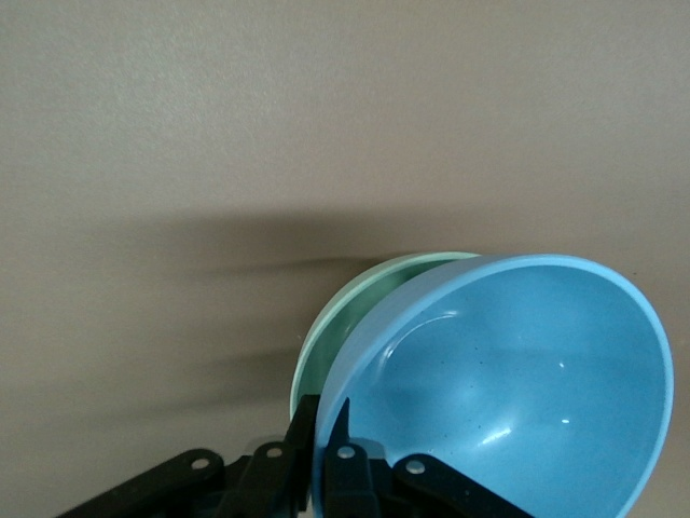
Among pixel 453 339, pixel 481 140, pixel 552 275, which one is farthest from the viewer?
pixel 481 140

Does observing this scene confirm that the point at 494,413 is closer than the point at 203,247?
Yes

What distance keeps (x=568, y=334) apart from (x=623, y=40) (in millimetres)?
180

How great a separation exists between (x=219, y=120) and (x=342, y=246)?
8.5 centimetres

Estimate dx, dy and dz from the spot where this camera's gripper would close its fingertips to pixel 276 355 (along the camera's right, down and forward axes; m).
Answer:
(-0.029, -0.012, 0.063)

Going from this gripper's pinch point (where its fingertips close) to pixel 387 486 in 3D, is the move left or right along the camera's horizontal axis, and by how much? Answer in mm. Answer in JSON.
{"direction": "right", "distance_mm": 21}

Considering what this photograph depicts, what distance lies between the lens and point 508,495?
16.4 cm

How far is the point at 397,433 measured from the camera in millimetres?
179

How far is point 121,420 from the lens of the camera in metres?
0.216

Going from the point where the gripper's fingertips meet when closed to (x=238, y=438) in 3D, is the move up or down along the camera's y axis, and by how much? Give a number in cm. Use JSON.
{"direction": "down", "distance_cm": 3.6}

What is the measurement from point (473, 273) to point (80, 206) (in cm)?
17.4

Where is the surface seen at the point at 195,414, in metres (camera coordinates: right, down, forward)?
(-0.083, 0.082, 0.225)

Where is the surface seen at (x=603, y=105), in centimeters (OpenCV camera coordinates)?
(14.5, -9.0, 23.5)

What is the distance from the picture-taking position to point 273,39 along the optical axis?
0.620 feet

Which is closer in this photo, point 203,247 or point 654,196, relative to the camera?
point 203,247

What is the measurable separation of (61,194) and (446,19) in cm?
19.9

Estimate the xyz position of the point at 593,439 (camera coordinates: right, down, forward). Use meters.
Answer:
(0.091, 0.065, 0.154)

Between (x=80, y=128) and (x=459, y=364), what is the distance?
19.4 cm

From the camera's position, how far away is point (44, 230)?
187 mm

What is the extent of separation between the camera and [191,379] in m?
0.220

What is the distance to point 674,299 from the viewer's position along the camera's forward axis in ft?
0.927

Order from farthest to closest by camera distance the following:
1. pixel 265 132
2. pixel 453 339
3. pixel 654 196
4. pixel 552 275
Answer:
pixel 654 196
pixel 265 132
pixel 453 339
pixel 552 275

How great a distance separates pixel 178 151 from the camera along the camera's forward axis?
0.192 metres

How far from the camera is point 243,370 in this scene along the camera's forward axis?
0.225 metres

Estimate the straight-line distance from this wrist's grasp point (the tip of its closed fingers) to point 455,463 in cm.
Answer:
6.1

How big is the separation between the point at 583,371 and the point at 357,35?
17.6 centimetres

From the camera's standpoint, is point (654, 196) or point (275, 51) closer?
point (275, 51)
